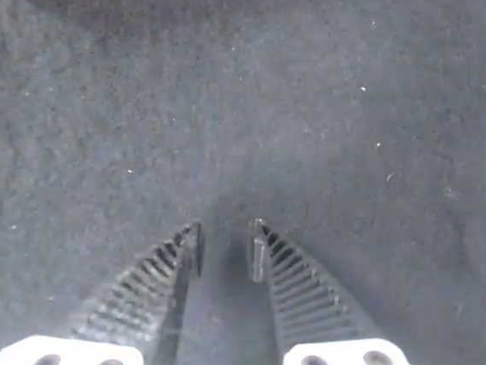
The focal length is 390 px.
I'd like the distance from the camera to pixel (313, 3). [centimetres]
15.9

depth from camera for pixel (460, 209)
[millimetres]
156

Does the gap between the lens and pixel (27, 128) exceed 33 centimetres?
No.

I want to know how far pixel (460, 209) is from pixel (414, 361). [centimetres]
6.1

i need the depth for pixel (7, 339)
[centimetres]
15.3

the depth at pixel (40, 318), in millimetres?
153

